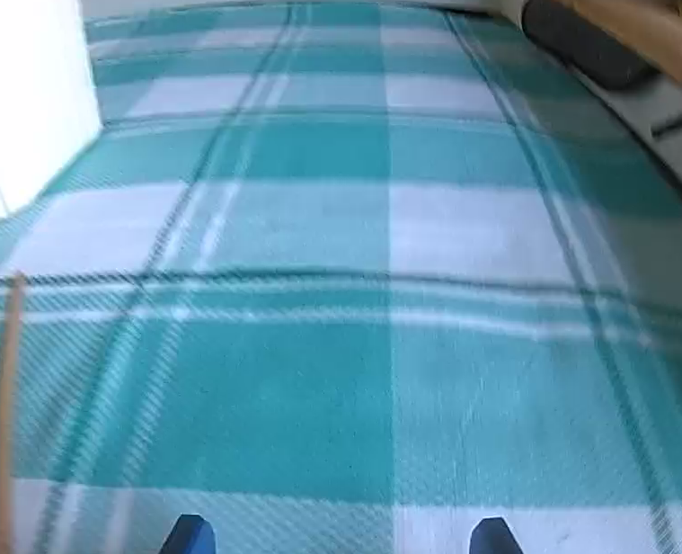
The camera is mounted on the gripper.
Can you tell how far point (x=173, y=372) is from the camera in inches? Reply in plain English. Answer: 6.9 inches, roughly.
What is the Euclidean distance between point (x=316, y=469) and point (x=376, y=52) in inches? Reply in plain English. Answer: The distance is about 16.1 inches.
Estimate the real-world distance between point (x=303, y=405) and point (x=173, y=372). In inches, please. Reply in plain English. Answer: I get 1.8 inches.
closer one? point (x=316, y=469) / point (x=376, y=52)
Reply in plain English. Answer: Point (x=316, y=469) is the nearer one.
